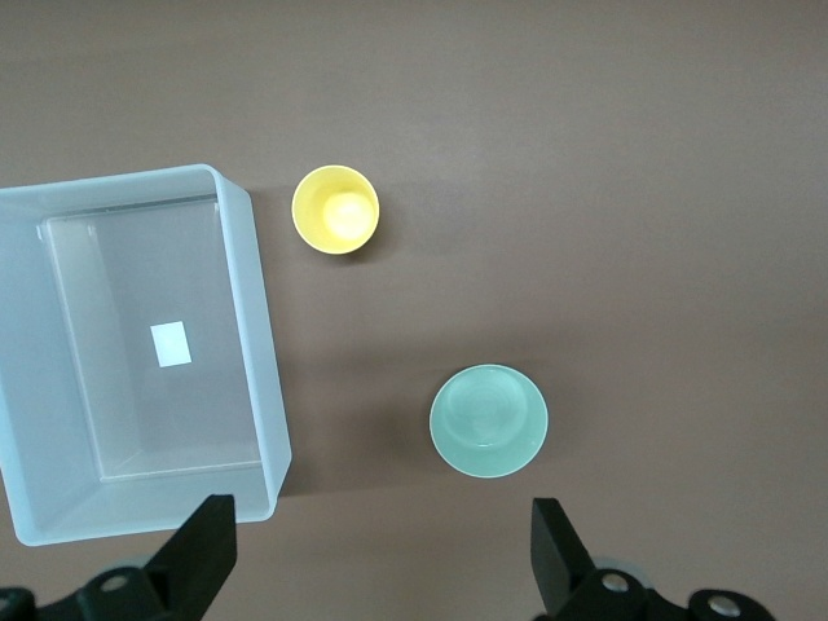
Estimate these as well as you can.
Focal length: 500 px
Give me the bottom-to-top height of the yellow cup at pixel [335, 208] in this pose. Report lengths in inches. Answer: 1.4
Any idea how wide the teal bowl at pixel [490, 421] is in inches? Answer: 4.9
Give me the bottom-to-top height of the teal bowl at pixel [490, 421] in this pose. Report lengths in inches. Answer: 1.2
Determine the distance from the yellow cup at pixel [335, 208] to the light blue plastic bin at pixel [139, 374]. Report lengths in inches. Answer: 11.2
